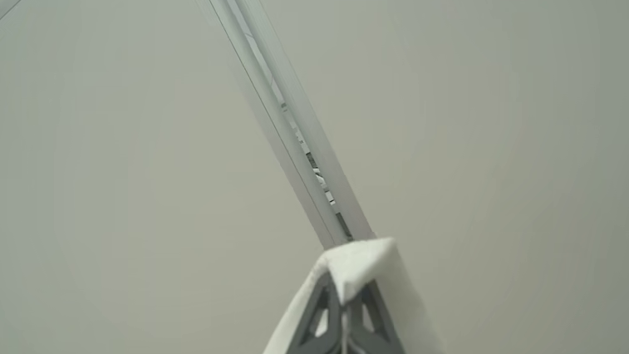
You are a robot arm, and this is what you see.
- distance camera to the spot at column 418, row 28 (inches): 20.9
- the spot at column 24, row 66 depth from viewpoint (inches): 27.9
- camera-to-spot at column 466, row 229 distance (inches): 21.4
